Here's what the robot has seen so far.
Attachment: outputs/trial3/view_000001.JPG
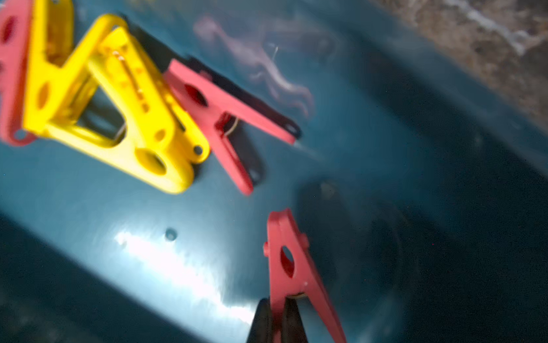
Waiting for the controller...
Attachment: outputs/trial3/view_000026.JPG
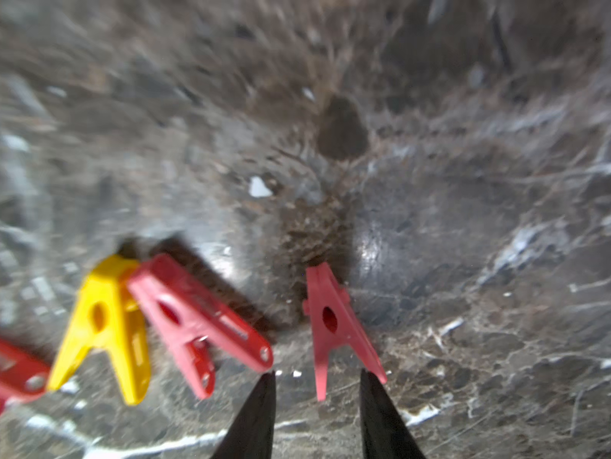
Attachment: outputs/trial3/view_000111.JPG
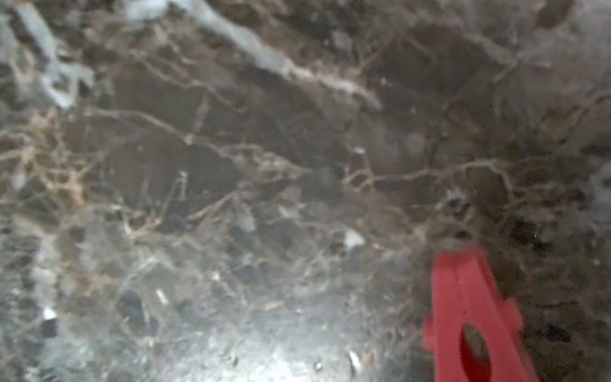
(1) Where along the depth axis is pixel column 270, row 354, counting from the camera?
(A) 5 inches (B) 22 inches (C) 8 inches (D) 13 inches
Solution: A
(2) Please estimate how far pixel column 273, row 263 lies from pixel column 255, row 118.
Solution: 1 inch
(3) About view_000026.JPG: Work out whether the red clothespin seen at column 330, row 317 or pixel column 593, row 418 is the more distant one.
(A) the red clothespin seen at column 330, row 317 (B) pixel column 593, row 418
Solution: B
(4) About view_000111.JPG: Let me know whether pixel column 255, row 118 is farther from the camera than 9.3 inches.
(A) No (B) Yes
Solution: A
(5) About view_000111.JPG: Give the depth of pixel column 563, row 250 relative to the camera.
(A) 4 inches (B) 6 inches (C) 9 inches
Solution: A
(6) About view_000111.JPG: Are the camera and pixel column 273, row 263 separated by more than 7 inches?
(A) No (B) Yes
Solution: A
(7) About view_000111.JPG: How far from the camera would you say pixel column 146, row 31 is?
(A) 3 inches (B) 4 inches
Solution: B
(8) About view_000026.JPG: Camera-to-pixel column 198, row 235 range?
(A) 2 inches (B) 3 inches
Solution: B
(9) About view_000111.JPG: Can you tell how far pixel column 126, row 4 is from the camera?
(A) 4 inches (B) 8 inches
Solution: A
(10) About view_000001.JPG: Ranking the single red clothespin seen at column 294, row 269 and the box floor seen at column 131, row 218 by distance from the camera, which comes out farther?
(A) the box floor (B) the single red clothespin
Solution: A
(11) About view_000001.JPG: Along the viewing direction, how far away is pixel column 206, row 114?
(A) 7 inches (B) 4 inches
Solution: B
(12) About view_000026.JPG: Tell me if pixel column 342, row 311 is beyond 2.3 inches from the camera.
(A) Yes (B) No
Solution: A
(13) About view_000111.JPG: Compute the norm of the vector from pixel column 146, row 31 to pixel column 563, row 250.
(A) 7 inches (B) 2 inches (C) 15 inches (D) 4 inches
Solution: D
